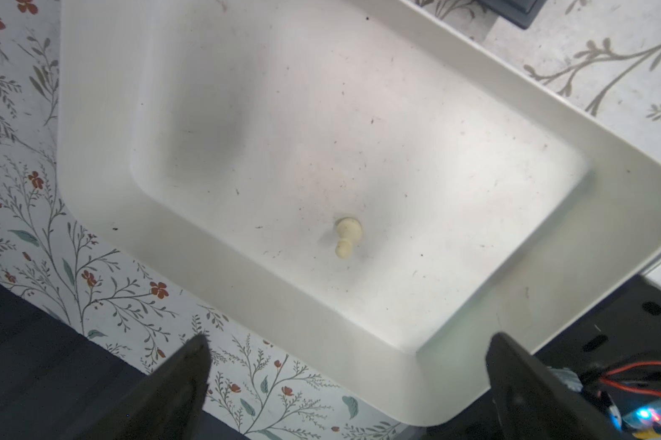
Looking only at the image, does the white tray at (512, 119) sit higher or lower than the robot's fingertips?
Higher

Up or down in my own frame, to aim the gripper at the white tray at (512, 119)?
Up

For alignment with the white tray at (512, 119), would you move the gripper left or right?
Right

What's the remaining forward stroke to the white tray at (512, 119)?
79 mm

